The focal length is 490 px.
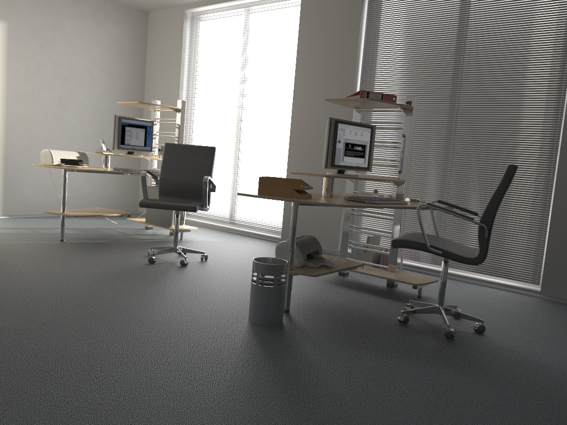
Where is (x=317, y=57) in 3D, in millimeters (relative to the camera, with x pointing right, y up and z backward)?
(378, 1725, -5455)

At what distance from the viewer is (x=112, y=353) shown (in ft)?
7.50

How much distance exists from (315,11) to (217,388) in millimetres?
4565

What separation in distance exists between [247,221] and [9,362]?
167 inches

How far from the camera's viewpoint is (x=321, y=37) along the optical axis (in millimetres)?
5418

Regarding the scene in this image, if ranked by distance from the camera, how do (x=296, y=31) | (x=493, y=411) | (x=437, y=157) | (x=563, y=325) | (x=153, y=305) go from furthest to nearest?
(x=296, y=31)
(x=437, y=157)
(x=563, y=325)
(x=153, y=305)
(x=493, y=411)

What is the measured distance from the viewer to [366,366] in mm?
2392

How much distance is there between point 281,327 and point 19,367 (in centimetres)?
134

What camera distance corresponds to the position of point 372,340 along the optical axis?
109 inches

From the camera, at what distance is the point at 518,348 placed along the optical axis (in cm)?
283

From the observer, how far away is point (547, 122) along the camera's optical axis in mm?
4139

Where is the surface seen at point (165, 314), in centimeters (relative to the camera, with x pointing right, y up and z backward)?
(-70, -60, -291)

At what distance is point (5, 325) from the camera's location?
2522 millimetres

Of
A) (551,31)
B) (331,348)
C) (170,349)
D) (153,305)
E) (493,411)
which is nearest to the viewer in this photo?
(493,411)

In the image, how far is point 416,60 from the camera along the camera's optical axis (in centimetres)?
483

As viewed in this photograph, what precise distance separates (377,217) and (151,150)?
2.84 m

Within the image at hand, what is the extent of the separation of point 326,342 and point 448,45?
329 centimetres

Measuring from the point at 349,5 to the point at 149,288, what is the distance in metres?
3.62

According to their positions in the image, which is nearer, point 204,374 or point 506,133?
point 204,374

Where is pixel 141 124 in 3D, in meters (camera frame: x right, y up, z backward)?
(-1.59, 0.98, -5.49)

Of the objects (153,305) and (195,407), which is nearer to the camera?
(195,407)

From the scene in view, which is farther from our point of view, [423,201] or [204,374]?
[423,201]

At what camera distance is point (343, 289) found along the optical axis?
387 cm
